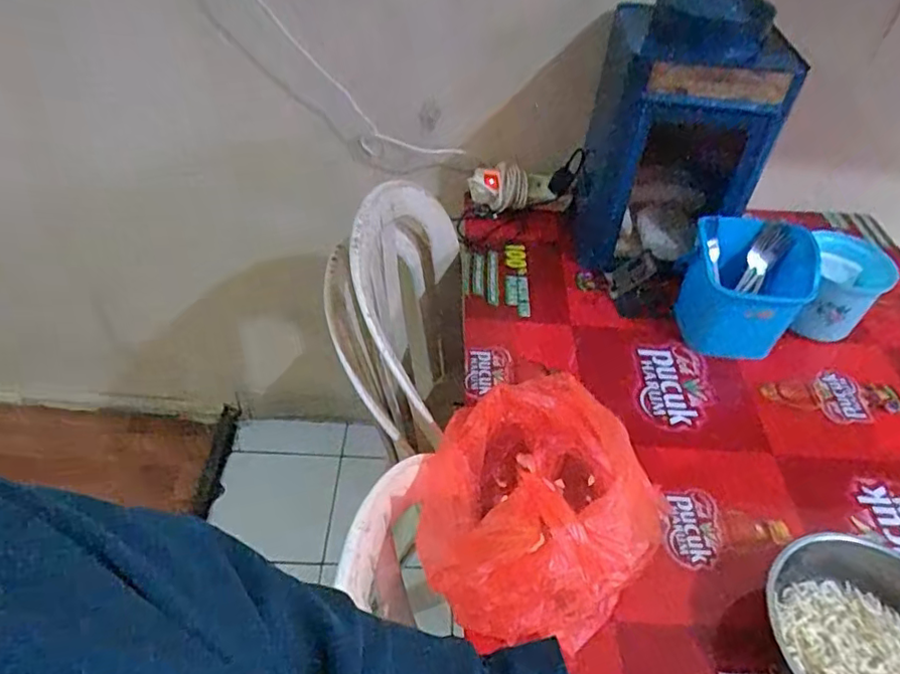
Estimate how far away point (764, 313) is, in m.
0.81
